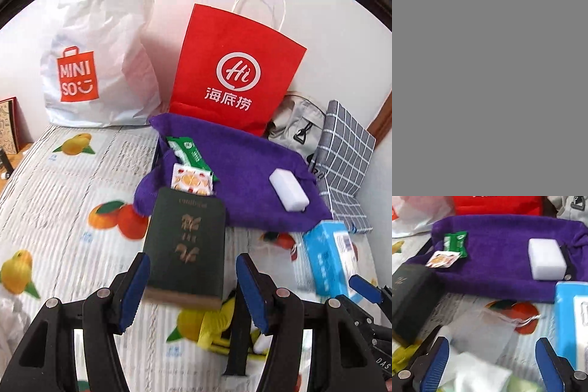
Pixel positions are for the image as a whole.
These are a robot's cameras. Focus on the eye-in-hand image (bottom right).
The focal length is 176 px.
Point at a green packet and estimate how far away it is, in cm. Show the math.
Position in the image: (456, 242)
Edges: (443, 245), (465, 244)
Size in pixels = √((465 - 443)² + (245 - 244)²) = 22 px
Real size ≈ 4.8 cm
Distance from the camera = focal length × real size / size in pixels = 176 × 4.8 / 22 = 38.4 cm
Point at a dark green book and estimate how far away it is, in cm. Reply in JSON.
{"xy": [402, 298], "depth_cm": 21.8}
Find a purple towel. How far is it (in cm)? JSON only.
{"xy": [505, 261], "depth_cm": 31.8}
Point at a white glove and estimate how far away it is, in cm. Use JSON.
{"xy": [477, 390], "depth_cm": 14.6}
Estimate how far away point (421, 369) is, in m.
0.075
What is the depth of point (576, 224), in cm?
32.1
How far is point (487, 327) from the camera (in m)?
0.238
